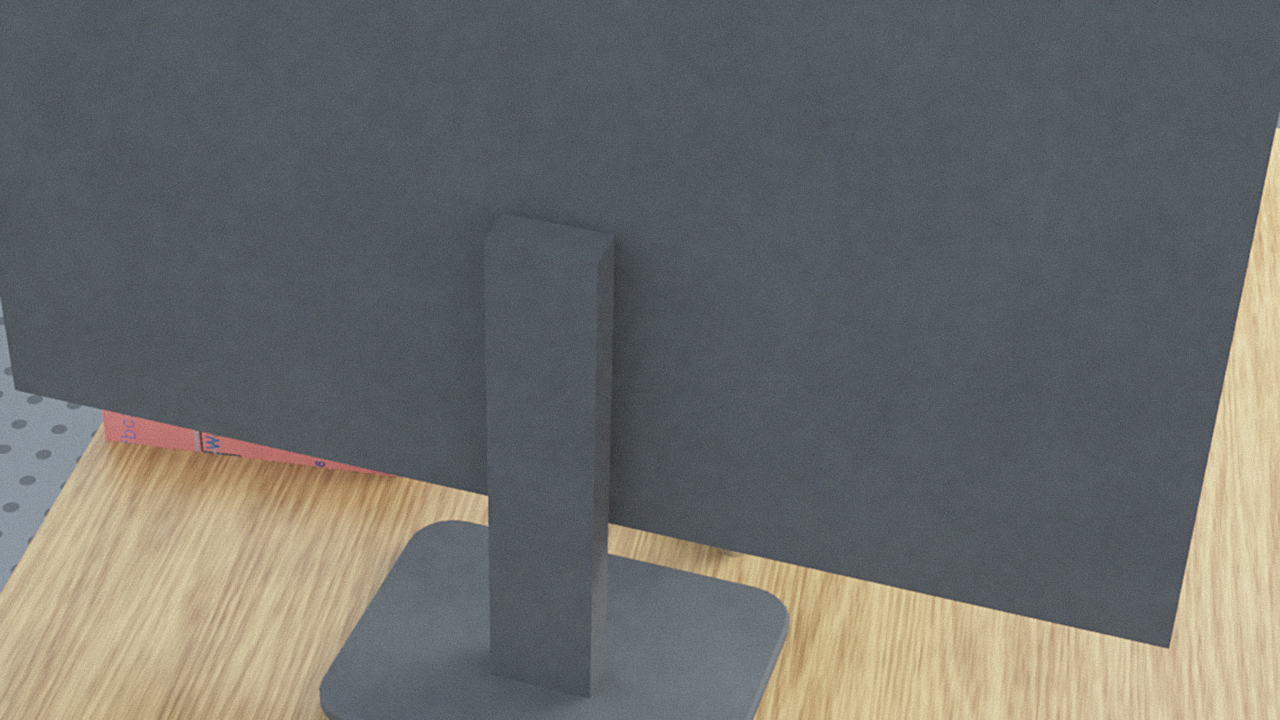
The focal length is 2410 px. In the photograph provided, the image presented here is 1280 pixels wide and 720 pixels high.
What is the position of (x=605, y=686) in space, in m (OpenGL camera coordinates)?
(-0.018, -0.170, -1.256)

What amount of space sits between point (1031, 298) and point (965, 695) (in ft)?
0.96

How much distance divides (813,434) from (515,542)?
0.17 metres

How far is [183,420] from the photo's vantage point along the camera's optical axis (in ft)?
4.15

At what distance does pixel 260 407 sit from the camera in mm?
1243

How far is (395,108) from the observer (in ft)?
3.65

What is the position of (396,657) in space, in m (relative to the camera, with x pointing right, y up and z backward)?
(-0.128, -0.157, -1.270)

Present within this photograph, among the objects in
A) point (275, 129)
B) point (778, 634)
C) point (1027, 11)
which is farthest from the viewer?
point (778, 634)

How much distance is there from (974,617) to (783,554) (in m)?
0.18

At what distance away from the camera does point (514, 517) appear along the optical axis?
1.19 metres

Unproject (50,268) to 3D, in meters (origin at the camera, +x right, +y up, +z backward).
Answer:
(-0.302, 0.047, -1.234)

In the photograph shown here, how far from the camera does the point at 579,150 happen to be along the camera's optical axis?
1.09 m

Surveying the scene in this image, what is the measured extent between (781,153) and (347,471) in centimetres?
45.1

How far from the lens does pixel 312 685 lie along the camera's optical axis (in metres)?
1.27

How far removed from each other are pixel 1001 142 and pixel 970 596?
25.2 cm

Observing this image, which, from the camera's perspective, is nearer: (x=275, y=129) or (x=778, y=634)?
(x=275, y=129)

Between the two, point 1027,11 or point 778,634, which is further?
point 778,634

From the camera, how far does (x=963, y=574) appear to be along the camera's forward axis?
1.16 m

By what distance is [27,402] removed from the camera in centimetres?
256.6

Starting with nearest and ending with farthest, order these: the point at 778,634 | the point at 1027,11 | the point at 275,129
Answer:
1. the point at 1027,11
2. the point at 275,129
3. the point at 778,634

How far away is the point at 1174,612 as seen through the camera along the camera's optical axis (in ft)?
3.72

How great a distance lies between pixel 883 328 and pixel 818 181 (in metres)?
0.08

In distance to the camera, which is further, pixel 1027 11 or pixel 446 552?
pixel 446 552
